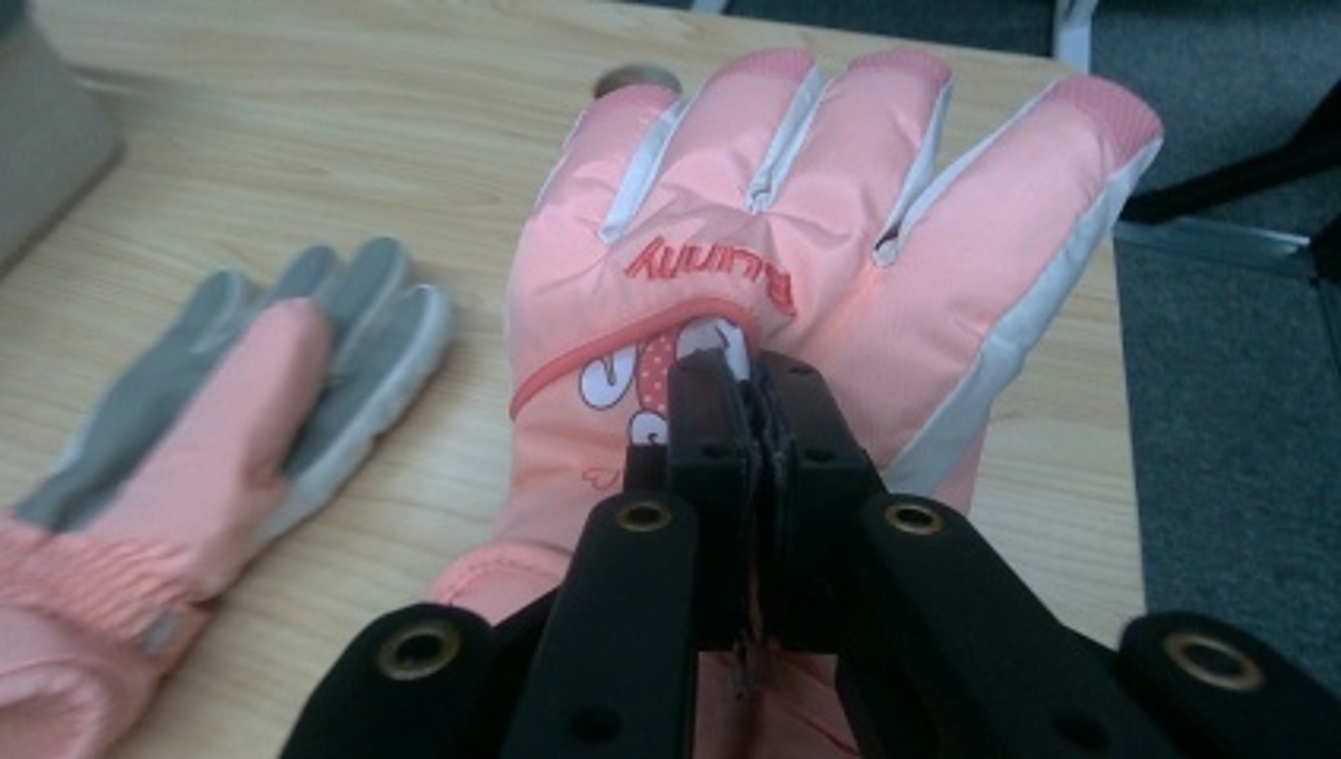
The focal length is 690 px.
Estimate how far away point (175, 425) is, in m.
0.228
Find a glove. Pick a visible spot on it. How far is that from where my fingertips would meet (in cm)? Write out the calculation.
Where the fingertips would meet: pixel (723, 419), depth ≈ 11.2 cm
Glove: pixel (219, 444), depth ≈ 21.9 cm
Forward = object depth − fingertip depth = 21.9 − 11.2 = 10.7 cm
Right of the fingertips ≈ -15.3 cm
Down from the fingertips ≈ 1.4 cm
Distance = √(forward² + right² + down²) = √(10.7² + (-15.3)² + 1.4²) = 18.7 cm
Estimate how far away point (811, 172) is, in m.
0.148
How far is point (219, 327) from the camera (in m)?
0.265
